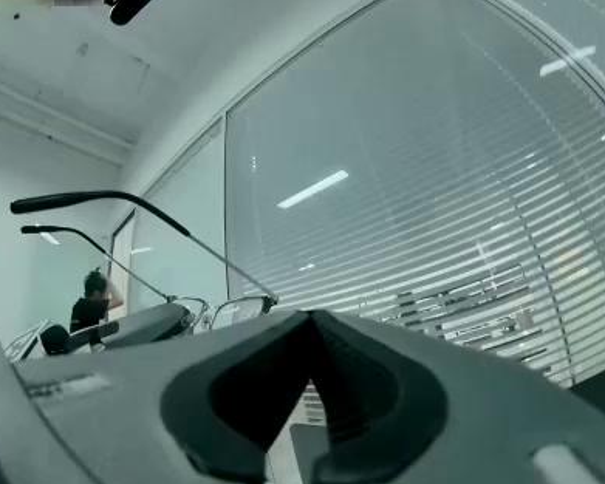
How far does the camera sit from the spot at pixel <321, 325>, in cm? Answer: It's roughly 9.6 centimeters from the lens.
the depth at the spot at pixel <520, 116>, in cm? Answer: Depth: 37.5 centimeters.
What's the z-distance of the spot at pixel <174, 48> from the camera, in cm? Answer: 132.3 centimeters from the camera.
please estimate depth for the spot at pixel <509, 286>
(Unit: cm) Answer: It's roughly 38.4 centimeters from the lens.
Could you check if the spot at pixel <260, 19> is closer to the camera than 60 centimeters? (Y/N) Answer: N
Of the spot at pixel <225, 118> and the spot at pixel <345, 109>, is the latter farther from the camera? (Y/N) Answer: N
